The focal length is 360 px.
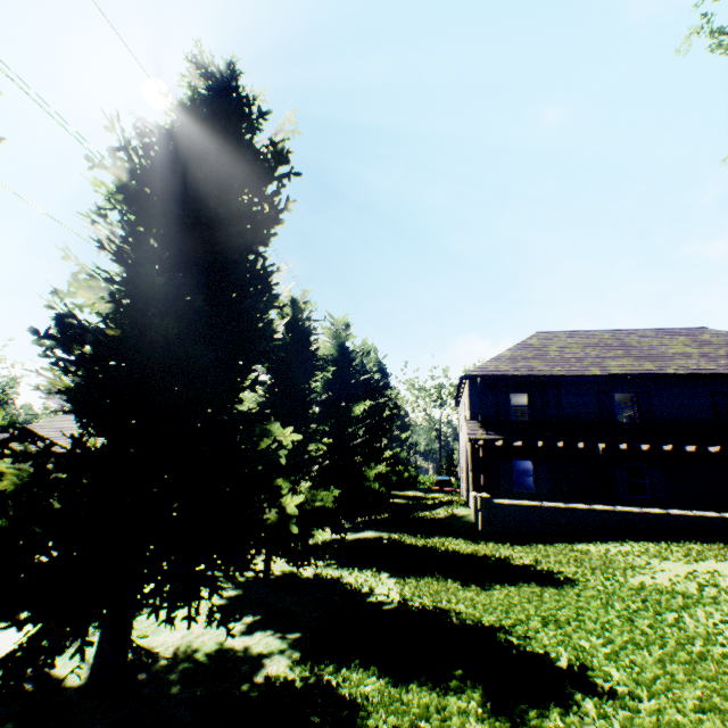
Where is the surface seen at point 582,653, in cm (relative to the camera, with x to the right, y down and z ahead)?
(315, 417, 524)

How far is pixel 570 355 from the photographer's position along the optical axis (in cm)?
2114

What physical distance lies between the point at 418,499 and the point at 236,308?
24156 mm

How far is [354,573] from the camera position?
37.1ft

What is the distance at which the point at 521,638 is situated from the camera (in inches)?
231

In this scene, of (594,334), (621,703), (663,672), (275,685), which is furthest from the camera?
(594,334)

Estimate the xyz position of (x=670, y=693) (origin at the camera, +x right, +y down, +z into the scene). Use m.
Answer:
(3.56, 3.82, 4.23)

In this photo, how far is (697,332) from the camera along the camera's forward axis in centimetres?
2256

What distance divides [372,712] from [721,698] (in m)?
3.86

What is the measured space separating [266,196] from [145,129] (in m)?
2.95

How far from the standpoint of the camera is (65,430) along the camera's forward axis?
134ft

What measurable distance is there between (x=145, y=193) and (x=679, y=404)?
23054 millimetres

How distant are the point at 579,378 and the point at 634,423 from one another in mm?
3218

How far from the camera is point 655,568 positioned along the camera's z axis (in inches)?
365

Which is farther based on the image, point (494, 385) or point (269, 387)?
point (494, 385)

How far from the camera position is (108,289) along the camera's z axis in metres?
6.65

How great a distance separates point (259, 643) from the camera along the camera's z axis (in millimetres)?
6855

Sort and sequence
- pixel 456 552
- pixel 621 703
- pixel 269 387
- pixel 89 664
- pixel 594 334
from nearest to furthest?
pixel 621 703, pixel 89 664, pixel 269 387, pixel 456 552, pixel 594 334

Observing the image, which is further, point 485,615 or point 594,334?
point 594,334

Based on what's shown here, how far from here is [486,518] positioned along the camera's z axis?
13641 mm

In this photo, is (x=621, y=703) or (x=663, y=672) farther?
(x=663, y=672)

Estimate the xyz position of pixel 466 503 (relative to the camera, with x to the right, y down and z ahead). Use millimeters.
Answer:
(5930, 8027, 20969)

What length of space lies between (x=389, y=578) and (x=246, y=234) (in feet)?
32.7
